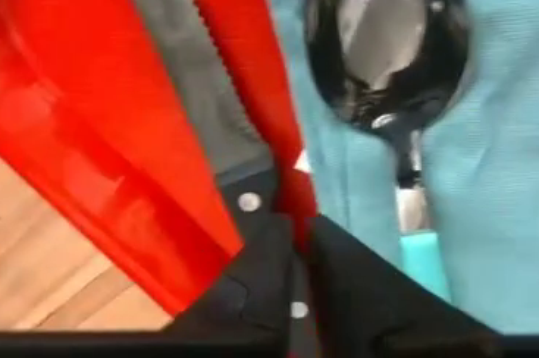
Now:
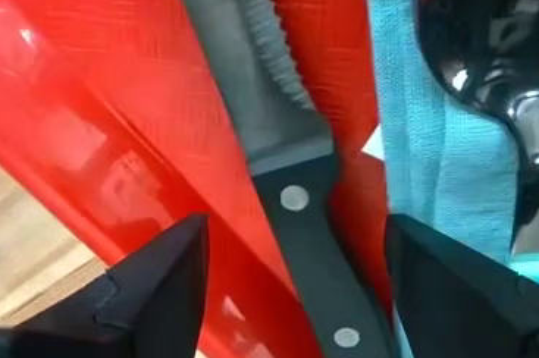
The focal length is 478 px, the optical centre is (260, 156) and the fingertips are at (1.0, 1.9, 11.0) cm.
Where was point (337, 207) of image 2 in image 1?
[280, 207]
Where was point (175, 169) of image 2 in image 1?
[164, 191]
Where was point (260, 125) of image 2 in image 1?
[223, 151]
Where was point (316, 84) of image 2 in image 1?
[258, 121]
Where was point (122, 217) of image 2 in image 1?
[129, 230]
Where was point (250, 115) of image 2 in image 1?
[215, 144]
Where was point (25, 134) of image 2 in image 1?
[56, 168]
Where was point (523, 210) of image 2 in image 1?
[404, 200]
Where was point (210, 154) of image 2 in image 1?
[188, 177]
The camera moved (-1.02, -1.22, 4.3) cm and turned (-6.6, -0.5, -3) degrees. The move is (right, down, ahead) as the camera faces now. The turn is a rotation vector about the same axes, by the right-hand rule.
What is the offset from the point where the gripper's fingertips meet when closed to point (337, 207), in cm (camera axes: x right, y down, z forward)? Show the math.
Match in image 1: (280, 207)
Lens distortion: small
Without the rotation = (280, 207) rotated by (6.6, 0.5, 3) degrees = (283, 153)
Disparity in x = 283 − 337 = -54 px
Pixels from centre = 283 − 260 = 23 px
Depth = (focal length × move right − pixels from centre × move ahead) / disparity = (478 × (-1.02) − 23 × 4.3) / (-54) = (-487.56 − 98.9) / (-54) = -586.46 / (-54) = 10.9 cm
Right of the camera = (x − centre x) × depth / focal length = (337 − 260) × 10.9 / 478 = 1.8 cm
Down from the camera = (y − centre y) × depth / focal length = (207 − 156) × 10.9 / 478 = 1.2 cm
Offset = (right, down, depth) − fingertips = (1.8, 1.2, 10.9) − (1.0, 1.9, 11.0) = (0.8, -0.7, -0.1) cm
Between the fingers? yes
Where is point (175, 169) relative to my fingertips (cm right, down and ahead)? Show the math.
Match in image 1: (164, 191)
Lens distortion: small
Without the rotation = (164, 191) rotated by (6.6, 0.5, 3) degrees = (168, 131)
Disparity in y = 131 − 169 = -38 px
Pixels from centre = 131 − 156 = -25 px
Depth = (focal length × move down − pixels from centre × move ahead) / disparity = (478 × (-1.22) − (-25) × 4.3) / (-38) = (-583.16 − (-107.5)) / (-38) = -475.66 / (-38) = 12.5 cm
Right of the camera = (x − centre x) × depth / focal length = (175 − 260) × 12.5 / 478 = -2.2 cm
Down from the camera = (y − centre y) × depth / focal length = (169 − 156) × 12.5 / 478 = 0.3 cm
Offset = (right, down, depth) − fingertips = (-2.2, 0.3, 12.5) − (1.0, 1.9, 11.0) = (-3.2, -1.6, 1.5) cm
Between the fingers? no
